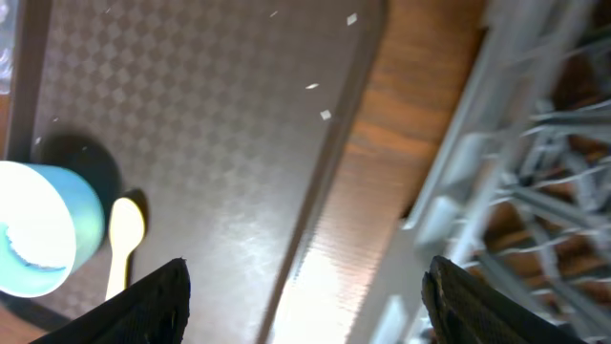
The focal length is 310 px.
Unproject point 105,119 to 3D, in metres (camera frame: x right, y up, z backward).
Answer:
(-0.182, 0.047, -0.284)

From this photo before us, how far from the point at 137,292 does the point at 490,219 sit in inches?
9.78

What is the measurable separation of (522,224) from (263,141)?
0.21m

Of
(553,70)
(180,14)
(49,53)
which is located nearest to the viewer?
(553,70)

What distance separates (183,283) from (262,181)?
0.18m

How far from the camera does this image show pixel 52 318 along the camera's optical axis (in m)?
0.33

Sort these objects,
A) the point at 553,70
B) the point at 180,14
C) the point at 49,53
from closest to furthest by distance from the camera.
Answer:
the point at 553,70 < the point at 180,14 < the point at 49,53

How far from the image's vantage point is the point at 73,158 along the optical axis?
0.969 feet

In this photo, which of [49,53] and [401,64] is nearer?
[401,64]

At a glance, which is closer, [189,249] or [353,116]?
[353,116]

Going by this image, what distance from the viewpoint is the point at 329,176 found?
256 mm

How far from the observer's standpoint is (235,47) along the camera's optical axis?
25.3 centimetres

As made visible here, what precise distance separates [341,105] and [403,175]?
74 millimetres

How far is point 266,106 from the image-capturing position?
256mm

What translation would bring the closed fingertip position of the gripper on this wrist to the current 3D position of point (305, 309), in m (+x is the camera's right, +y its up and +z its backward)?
(0.003, -0.090, -0.184)

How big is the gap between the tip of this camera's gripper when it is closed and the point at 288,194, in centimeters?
17.0

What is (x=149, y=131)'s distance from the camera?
0.912 feet

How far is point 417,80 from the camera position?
235 mm

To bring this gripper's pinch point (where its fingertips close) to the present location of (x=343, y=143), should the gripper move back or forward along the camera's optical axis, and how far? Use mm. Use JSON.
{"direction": "forward", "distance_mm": 156}

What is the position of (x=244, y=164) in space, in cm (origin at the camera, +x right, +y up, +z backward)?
(-4.9, 0.5, -26.7)

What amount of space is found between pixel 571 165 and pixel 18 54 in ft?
1.50

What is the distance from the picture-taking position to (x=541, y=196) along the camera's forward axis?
0.711ft

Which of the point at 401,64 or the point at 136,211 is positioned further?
the point at 136,211

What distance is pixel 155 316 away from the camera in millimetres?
73

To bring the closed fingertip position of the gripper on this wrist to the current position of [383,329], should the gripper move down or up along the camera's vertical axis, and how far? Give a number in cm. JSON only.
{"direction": "down", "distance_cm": 7.6}

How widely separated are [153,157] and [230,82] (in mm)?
100

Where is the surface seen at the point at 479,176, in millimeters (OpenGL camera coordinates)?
(129, -4, -224)
